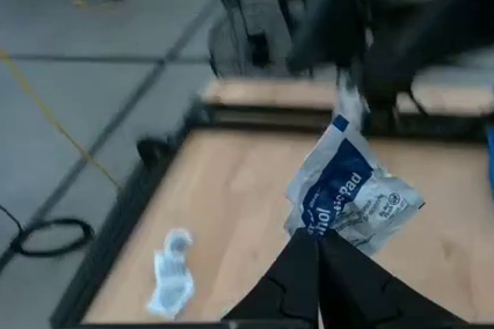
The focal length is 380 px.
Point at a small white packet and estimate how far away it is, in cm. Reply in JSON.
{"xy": [349, 197], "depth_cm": 10.5}
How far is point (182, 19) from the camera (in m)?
3.304
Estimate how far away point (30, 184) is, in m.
1.951
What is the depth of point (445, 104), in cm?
71.6
